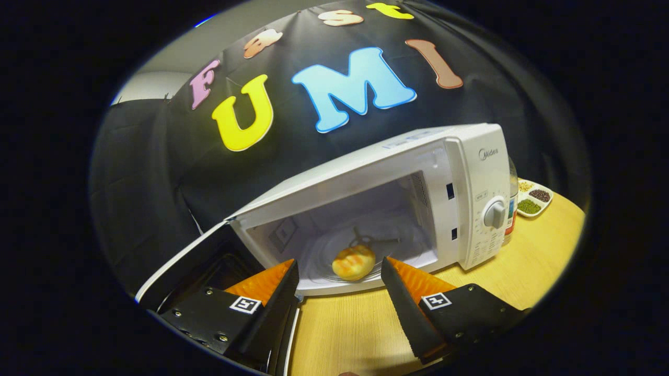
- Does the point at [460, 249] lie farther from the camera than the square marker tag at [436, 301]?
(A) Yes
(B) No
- A
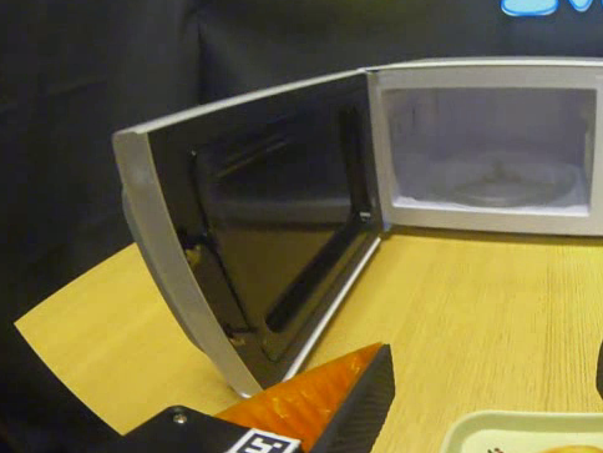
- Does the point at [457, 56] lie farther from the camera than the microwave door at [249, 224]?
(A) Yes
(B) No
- A
